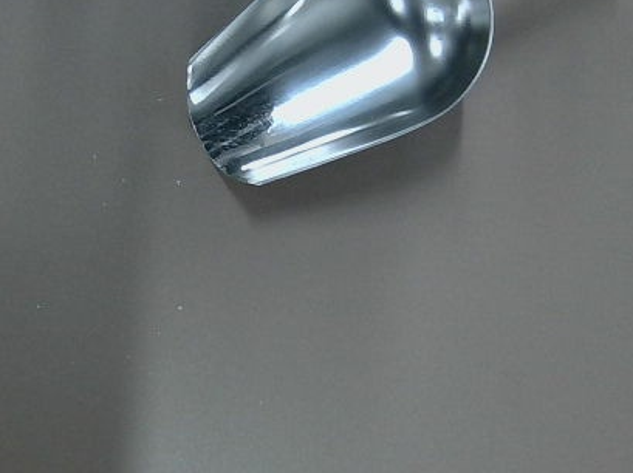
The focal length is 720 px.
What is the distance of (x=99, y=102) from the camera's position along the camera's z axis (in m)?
0.349

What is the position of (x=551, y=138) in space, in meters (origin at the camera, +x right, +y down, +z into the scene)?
(0.118, -0.050, 0.373)

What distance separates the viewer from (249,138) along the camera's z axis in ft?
1.122

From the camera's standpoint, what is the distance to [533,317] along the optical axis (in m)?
0.369

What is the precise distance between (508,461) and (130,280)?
208mm

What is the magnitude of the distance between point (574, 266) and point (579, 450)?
9.2 cm

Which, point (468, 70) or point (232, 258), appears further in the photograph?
point (232, 258)

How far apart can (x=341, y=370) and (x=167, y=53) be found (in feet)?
0.593

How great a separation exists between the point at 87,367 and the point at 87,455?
0.142 ft

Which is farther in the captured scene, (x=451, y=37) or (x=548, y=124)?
(x=548, y=124)

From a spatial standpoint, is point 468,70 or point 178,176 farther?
point 178,176

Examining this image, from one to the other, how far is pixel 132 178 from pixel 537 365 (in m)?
0.223

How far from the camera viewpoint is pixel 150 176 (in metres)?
0.351

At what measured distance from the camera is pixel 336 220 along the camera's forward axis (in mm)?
360

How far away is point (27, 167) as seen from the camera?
0.344 meters

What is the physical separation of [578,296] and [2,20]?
0.320 meters

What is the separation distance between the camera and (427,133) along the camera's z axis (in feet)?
1.200

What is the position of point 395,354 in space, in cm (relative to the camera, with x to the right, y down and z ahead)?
(3.9, 5.9, 36.1)

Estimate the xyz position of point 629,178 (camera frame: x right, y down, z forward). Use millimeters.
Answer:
(157, -29, 376)

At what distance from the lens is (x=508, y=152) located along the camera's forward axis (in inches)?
14.58

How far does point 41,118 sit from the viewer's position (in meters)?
0.346
